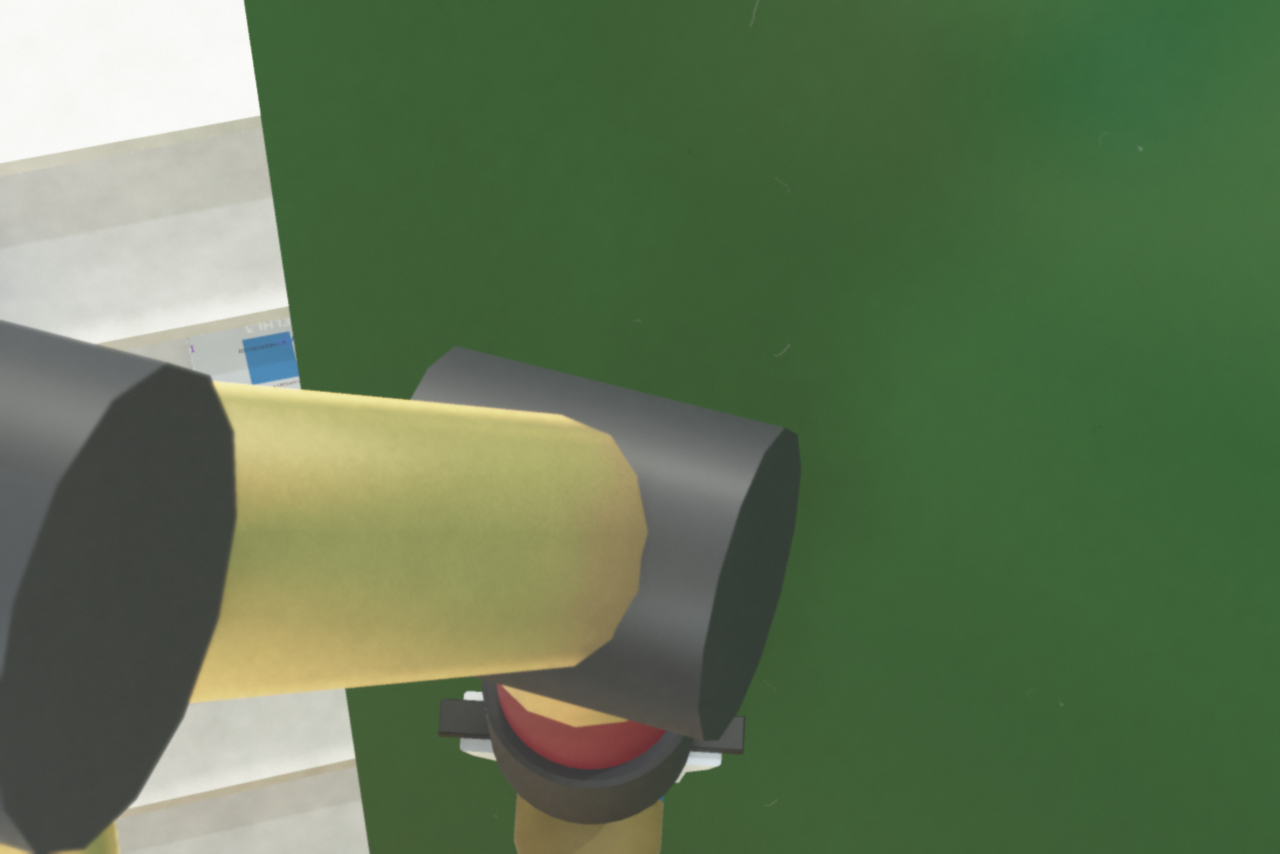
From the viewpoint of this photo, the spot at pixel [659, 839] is 0.930 m away.
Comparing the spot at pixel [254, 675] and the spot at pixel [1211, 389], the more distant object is the spot at pixel [1211, 389].
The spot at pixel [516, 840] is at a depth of 0.930 m.
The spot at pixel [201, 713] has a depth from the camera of 2.047 m.
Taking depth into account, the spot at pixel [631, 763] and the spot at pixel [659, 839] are 0.101 m apart.
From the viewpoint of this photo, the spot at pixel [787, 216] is 1.033 m away.
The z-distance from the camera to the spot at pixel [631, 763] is 0.835 m.
